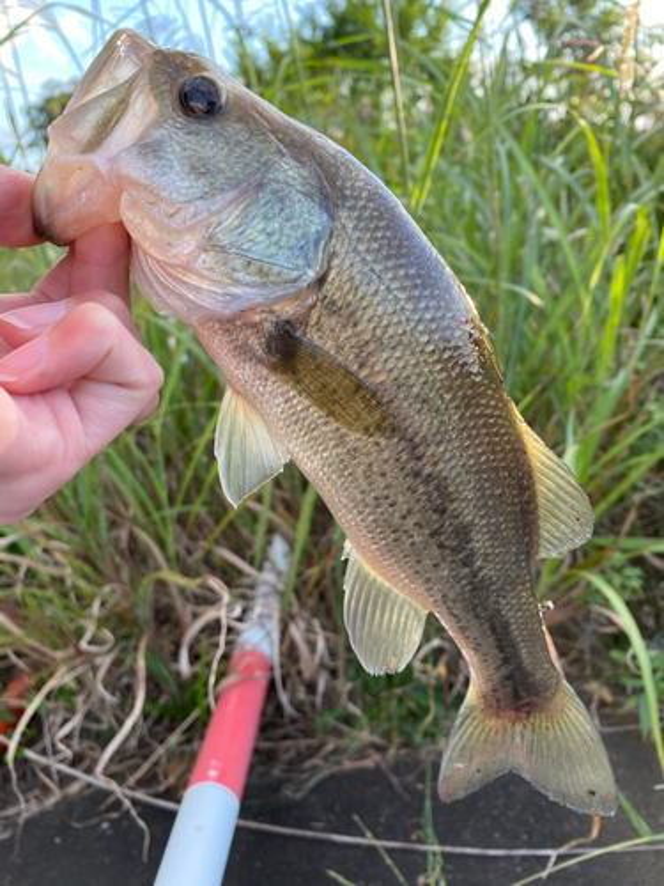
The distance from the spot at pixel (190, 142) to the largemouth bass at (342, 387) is 3.2 in.
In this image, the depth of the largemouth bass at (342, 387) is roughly 10.2 in.
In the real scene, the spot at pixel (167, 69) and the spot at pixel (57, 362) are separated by 3.5 in, point to point.
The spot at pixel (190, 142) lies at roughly 10.2 in from the camera.
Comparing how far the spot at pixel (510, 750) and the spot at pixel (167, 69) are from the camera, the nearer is the spot at pixel (167, 69).
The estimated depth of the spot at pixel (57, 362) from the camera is 9.3 in.
